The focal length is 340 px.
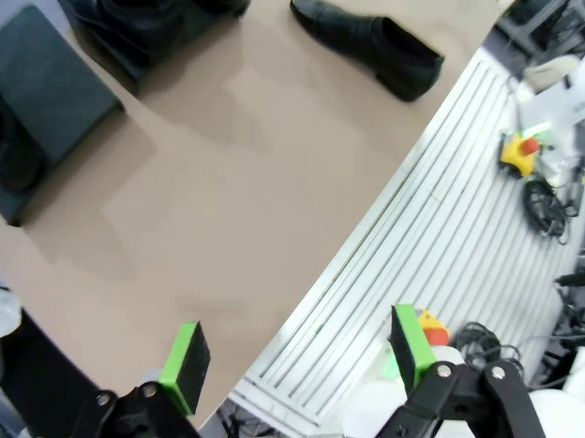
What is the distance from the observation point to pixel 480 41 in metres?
0.610

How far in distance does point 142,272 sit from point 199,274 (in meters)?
0.074

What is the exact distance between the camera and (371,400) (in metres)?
0.495

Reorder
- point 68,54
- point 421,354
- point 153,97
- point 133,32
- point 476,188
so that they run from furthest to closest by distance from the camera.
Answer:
point 476,188 → point 153,97 → point 68,54 → point 133,32 → point 421,354

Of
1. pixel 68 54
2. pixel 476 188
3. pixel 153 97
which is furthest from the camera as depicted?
pixel 476 188

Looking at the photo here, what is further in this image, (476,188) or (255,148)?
(476,188)

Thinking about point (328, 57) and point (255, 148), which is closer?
point (255, 148)

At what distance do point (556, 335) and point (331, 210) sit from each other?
0.726 metres

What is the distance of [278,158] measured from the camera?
0.459 meters

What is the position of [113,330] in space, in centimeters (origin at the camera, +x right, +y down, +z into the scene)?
(-22.6, 14.0, 37.2)

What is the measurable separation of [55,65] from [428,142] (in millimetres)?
694

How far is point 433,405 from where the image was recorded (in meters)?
0.079

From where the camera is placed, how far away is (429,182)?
0.658m

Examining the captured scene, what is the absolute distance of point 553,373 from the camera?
61.7 centimetres

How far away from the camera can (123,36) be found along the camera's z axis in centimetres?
33.2

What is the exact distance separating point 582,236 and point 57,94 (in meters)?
1.216

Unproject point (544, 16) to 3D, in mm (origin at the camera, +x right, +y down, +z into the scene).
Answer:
(1821, -1490, 1642)

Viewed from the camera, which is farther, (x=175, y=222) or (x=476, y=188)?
(x=476, y=188)

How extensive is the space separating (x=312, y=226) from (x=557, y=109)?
68.5 centimetres

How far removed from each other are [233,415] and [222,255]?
2.660ft

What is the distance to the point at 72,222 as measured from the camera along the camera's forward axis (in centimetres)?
38.8

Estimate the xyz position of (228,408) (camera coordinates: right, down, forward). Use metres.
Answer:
(-0.210, 0.614, 0.971)

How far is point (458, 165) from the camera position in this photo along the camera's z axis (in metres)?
0.682
